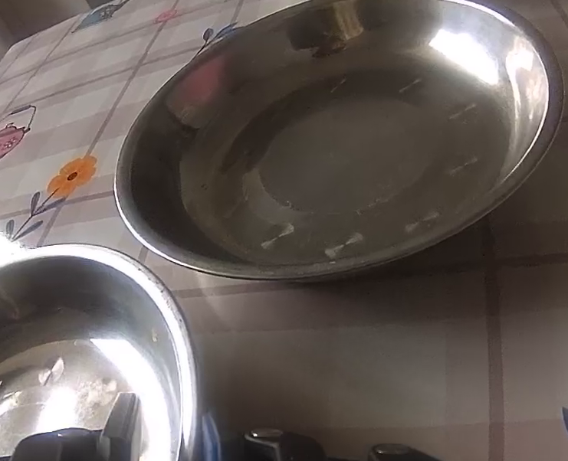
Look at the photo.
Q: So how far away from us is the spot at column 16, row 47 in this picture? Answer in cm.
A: 61.0cm
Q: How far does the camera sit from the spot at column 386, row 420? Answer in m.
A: 0.164m
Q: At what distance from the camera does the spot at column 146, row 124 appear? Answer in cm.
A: 26.9cm
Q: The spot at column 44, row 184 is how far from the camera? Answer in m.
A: 0.338m
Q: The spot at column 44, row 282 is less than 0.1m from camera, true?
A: no
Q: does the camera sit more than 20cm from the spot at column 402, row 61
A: yes
